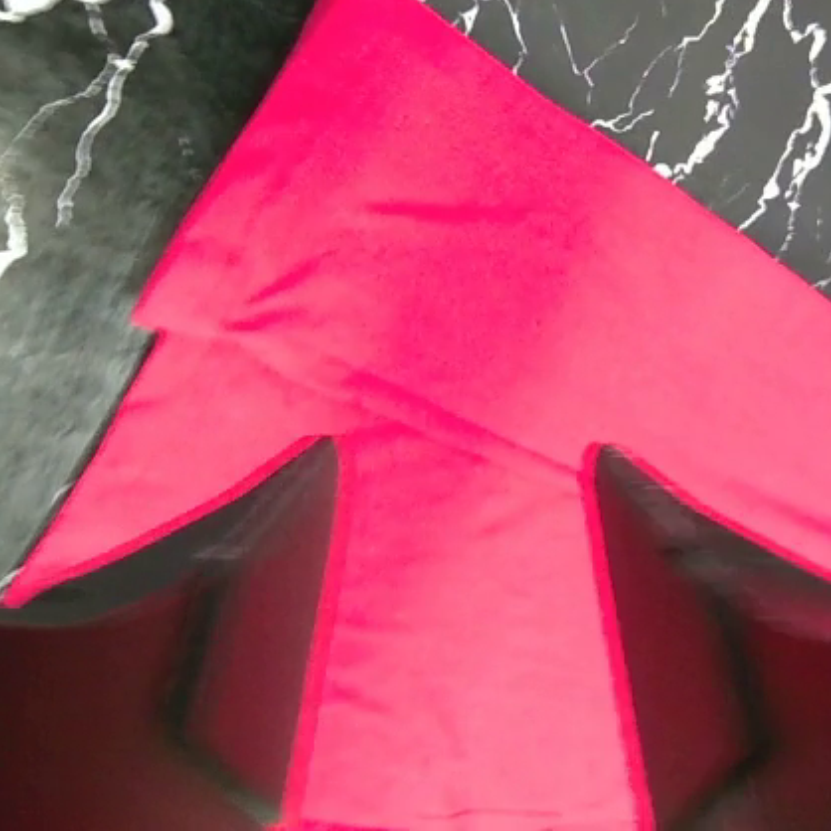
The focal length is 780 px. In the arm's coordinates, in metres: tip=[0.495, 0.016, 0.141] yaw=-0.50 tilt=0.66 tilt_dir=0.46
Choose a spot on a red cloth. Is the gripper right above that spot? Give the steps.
Red cloth: at (422, 269)
Where the gripper would land: (320, 304)
Error right in the picture ≈ 0.036 m
Error up in the picture ≈ 0.008 m
Picture right, in the arm's axes = (cos(yaw), sin(yaw)) = (cos(-0.50), sin(-0.50)) = (0.878, -0.479)
Picture up, in the arm's axes = (-sin(yaw), cos(yaw)) = (0.479, 0.878)
Move = error right × picture right + error up × picture up = 0.036 × (0.878, -0.479) + 0.008 × (0.479, 0.878) = (0.035, -0.010) m
Goal = tip + move = (0.495, 0.016) + (0.035, -0.010) = (0.530, 0.006) m
Length of the move = √(0.035² + (-0.010)²) = 0.036 m
Lined up (within 0.02 m)? 0.036 ≥ 0.02, so no
